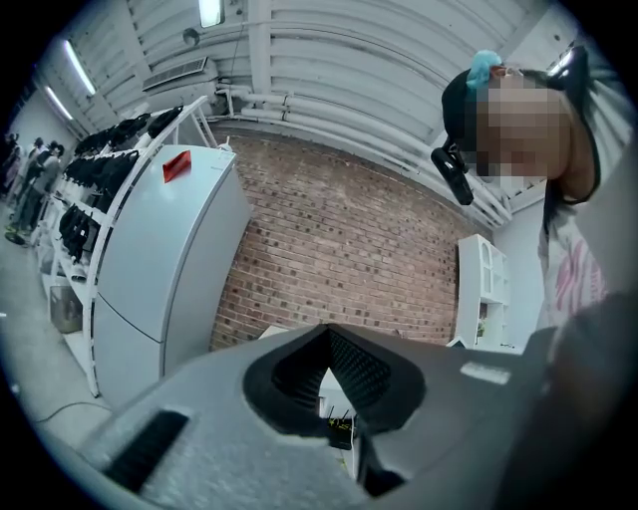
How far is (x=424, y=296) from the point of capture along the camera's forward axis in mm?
1243

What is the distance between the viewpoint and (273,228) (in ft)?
3.751

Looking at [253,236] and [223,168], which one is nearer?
[223,168]

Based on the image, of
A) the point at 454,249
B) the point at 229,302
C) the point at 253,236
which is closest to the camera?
the point at 229,302

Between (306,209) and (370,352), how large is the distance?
4.086 ft

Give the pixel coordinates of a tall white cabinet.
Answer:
[164,268]

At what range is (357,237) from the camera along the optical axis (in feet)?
4.109

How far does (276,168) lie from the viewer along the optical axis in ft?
4.210

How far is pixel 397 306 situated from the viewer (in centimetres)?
117.2

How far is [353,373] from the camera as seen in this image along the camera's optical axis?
0.257 feet

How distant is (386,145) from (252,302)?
184.2cm

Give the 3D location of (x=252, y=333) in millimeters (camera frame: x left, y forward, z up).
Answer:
(500, 935, -569)

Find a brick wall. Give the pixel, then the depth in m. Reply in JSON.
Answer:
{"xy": [338, 239], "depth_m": 1.216}

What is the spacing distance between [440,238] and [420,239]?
0.337 m

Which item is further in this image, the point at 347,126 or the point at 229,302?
the point at 347,126

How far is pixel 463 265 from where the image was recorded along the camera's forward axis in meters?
1.308

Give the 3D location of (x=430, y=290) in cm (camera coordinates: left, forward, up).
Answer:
(-103.5, 127.2, -36.7)

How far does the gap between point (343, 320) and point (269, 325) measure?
0.537 metres

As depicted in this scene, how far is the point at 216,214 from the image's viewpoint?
0.613 m
